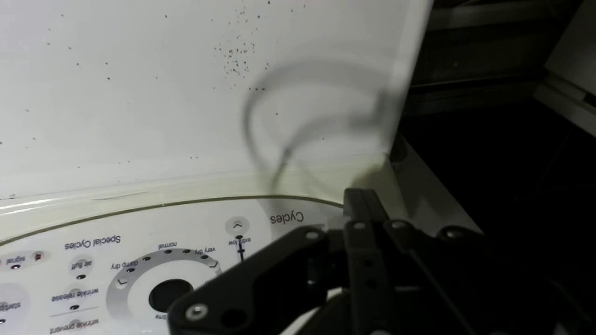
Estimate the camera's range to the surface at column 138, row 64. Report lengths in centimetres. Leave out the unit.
24.8
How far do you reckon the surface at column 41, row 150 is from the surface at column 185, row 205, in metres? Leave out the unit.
0.118
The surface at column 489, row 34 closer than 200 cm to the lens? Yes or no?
Yes.
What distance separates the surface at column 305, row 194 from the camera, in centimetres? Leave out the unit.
33.6
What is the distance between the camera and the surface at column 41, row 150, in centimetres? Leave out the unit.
27.1
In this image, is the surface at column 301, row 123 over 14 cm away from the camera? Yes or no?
Yes.
